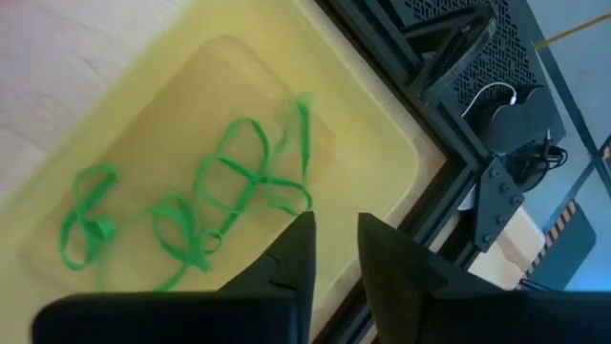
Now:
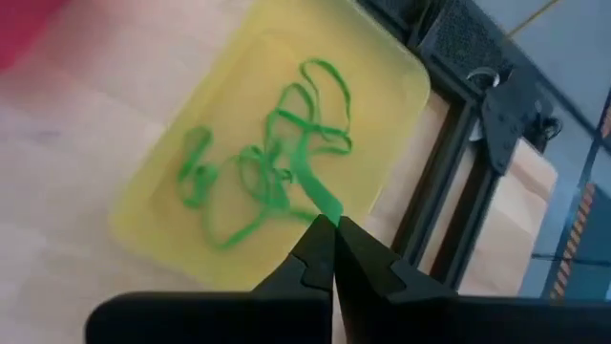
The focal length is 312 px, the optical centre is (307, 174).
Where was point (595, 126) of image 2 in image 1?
[598, 148]
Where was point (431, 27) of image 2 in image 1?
[446, 71]
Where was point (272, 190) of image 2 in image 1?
[194, 250]
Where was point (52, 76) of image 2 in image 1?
out of view
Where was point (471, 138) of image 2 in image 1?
[460, 206]
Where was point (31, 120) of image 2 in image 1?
out of view
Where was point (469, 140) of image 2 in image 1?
[457, 209]
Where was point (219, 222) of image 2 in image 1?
[116, 284]
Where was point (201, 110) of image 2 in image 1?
[106, 142]
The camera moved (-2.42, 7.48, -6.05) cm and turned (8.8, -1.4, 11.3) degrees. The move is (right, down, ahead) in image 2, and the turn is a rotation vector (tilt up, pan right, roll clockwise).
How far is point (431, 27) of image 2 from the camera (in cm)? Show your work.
Same point in image 1: (446, 71)
Lens distortion: small
With the camera's turn undone = (446, 71) rotated by (-8.8, 1.4, -11.3) degrees = (431, 96)
Shift in y = 96 - 27 = 69 px
Pixels from centre = 96 - 174 = -78 px
Depth = (focal length * move down - pixels from centre * move ahead) / shift = (312 * 7.48 - (-78) * (-6.05)) / 69 = (2333.76 - 471.9) / 69 = 1861.86 / 69 = 27.0 cm
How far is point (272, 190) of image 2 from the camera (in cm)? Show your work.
Same point in image 1: (194, 250)
Lens distortion: small
With the camera's turn undone = (194, 250) rotated by (-8.8, 1.4, -11.3) degrees = (219, 323)
Shift in y = 323 - 190 = 133 px
Pixels from centre = 323 - 174 = 149 px
Depth = (focal length * move down - pixels from centre * move ahead) / shift = (312 * 7.48 - 149 * (-6.05)) / 133 = (2333.76 - (-901.45)) / 133 = 3235.21 / 133 = 24.3 cm
